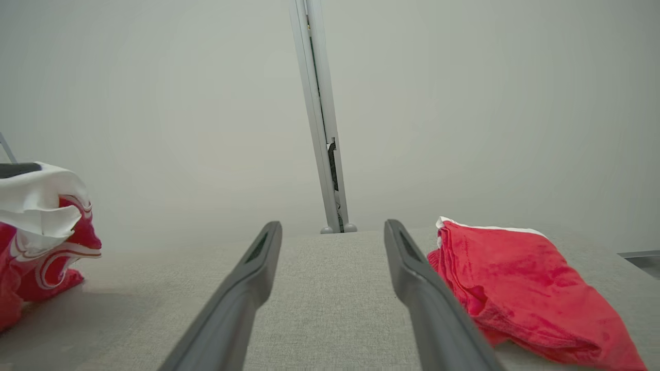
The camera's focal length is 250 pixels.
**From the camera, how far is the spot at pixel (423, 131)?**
0.644 m

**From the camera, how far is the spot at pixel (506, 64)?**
0.565 m

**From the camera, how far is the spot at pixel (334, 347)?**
0.234 m

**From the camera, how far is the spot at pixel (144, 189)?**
0.763 m

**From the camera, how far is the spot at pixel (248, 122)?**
0.667 m

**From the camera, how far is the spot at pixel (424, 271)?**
0.077 m

